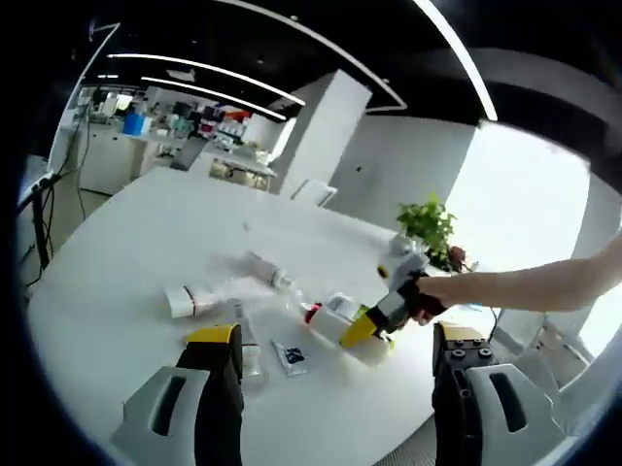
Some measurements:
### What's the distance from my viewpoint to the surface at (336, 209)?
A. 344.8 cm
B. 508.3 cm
A

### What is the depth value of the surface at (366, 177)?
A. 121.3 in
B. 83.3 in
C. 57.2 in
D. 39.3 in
A

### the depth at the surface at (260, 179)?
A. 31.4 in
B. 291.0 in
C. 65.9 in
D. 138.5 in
D

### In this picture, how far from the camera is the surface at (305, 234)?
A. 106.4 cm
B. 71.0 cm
B

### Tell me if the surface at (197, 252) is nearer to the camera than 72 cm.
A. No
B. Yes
B

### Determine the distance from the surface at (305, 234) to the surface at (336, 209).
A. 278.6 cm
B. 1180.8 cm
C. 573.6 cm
A

